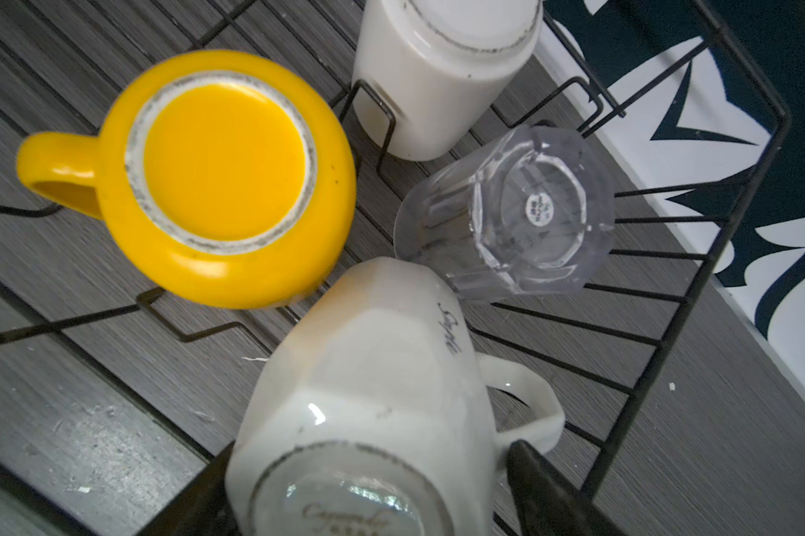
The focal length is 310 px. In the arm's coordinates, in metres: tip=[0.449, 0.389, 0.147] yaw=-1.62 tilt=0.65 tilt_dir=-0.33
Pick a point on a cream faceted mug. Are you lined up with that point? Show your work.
Cream faceted mug: pixel (365, 382)
Spot straight below the gripper: (384, 454)
Error right in the image ≈ -0.011 m
Error up in the image ≈ 0.024 m
Image right, in the arm's axes = (cos(yaw), sin(yaw)) = (cos(-1.62), sin(-1.62)) = (-0.049, -0.999)
Image up, in the arm's axes = (-sin(yaw), cos(yaw)) = (0.999, -0.049)
Move = error right × image right + error up × image up = -0.011 × (-0.049, -0.999) + 0.024 × (0.999, -0.049) = (0.025, 0.010) m
Target = tip + move = (0.449, 0.389) + (0.025, 0.010) = (0.474, 0.399) m
Length of the move = √(0.025² + 0.010²) = 0.027 m
Lined up (within 0.02 m)? 0.027 ≥ 0.02, so no
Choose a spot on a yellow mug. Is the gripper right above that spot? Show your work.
Yellow mug: pixel (225, 162)
Spot straight below the gripper: (384, 454)
Error right in the image ≈ -0.049 m
Error up in the image ≈ 0.077 m
Image right, in the arm's axes = (cos(yaw), sin(yaw)) = (cos(-1.62), sin(-1.62)) = (-0.049, -0.999)
Image up, in the arm's axes = (-sin(yaw), cos(yaw)) = (0.999, -0.049)
Move = error right × image right + error up × image up = -0.049 × (-0.049, -0.999) + 0.077 × (0.999, -0.049) = (0.079, 0.045) m
Target = tip + move = (0.449, 0.389) + (0.079, 0.045) = (0.528, 0.434) m
Length of the move = √(0.079² + 0.045²) = 0.091 m
Lined up (within 0.02 m)? 0.091 ≥ 0.02, so no
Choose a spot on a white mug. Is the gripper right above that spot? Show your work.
White mug: pixel (435, 71)
Spot straight below the gripper: (384, 454)
Error right in the image ≈ 0.022 m
Error up in the image ≈ 0.136 m
Image right, in the arm's axes = (cos(yaw), sin(yaw)) = (cos(-1.62), sin(-1.62)) = (-0.049, -0.999)
Image up, in the arm's axes = (-sin(yaw), cos(yaw)) = (0.999, -0.049)
Move = error right × image right + error up × image up = 0.022 × (-0.049, -0.999) + 0.136 × (0.999, -0.049) = (0.135, -0.029) m
Target = tip + move = (0.449, 0.389) + (0.135, -0.029) = (0.584, 0.360) m
Length of the move = √(0.135² + (-0.029)²) = 0.138 m
Lined up (within 0.02 m)? 0.138 ≥ 0.02, so no
